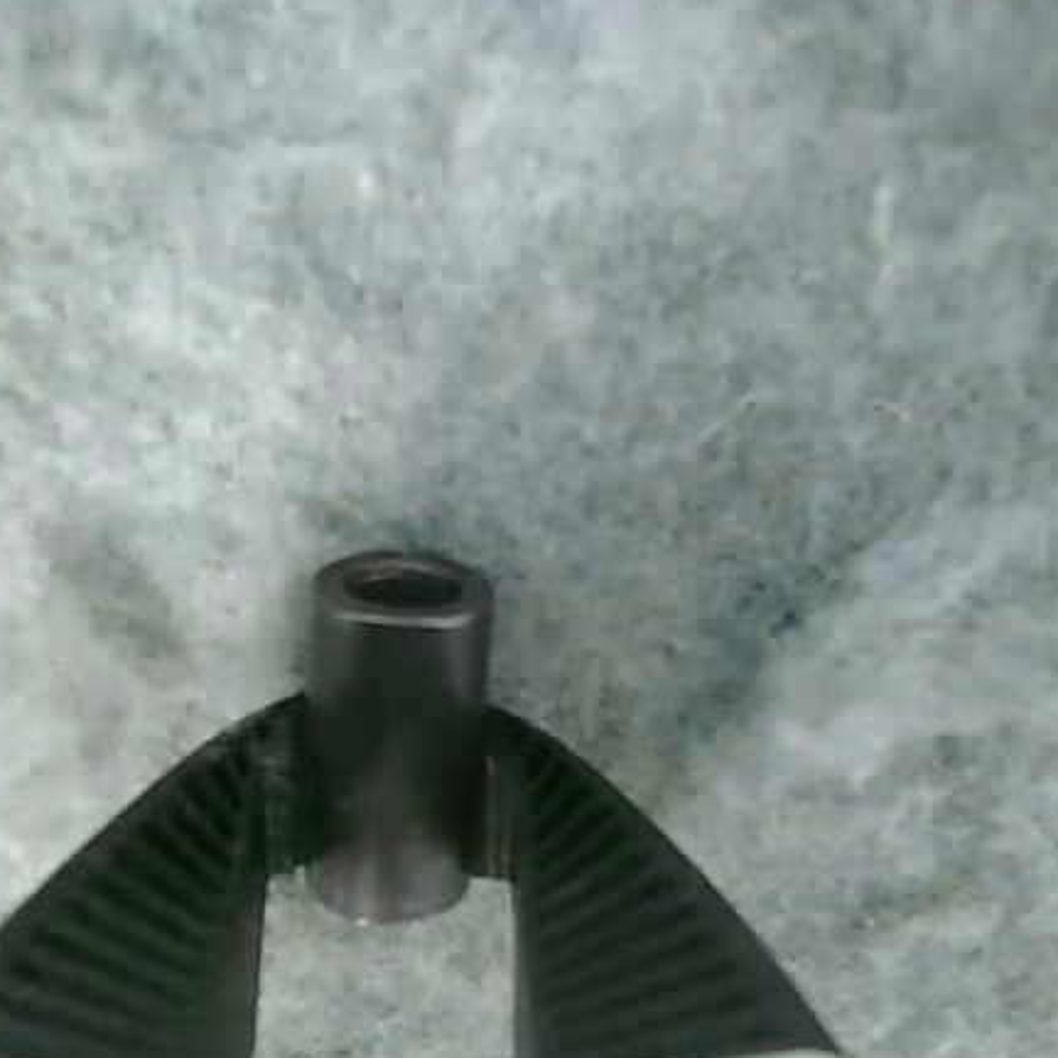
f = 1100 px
The actual length of the dark sleeve is close to 38 mm.
In reality, the dark sleeve is 17 mm wide.
From where the picture was taken, the dark sleeve is about 102 mm away.
